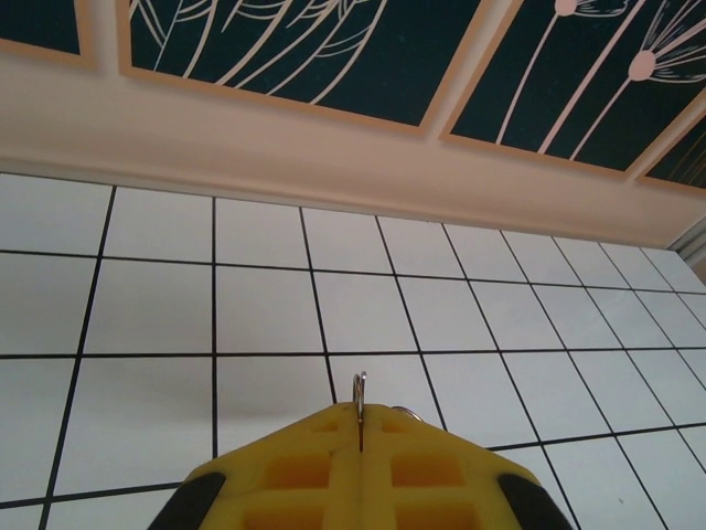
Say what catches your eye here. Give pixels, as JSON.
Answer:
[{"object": "keyring", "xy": [360, 388]}]

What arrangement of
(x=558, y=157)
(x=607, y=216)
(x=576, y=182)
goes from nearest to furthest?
(x=558, y=157), (x=576, y=182), (x=607, y=216)

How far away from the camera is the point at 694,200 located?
0.733m

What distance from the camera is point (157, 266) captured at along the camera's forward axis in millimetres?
407

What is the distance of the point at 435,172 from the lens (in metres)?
0.577

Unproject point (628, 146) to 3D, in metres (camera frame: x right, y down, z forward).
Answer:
(0.389, -0.170, 0.606)

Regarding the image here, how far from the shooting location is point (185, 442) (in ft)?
1.039

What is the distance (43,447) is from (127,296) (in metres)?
0.131

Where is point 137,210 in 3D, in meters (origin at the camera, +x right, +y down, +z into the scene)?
(-0.218, -0.058, 0.443)

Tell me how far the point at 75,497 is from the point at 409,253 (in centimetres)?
39.5

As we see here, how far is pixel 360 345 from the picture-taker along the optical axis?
1.391ft

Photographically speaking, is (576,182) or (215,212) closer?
(215,212)

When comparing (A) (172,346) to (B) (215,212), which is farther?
(B) (215,212)

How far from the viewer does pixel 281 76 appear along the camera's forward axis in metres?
0.443

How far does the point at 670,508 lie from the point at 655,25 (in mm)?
501

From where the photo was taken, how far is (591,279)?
2.073 feet

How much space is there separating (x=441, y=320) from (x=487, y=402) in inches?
3.81

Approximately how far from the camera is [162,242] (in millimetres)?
427
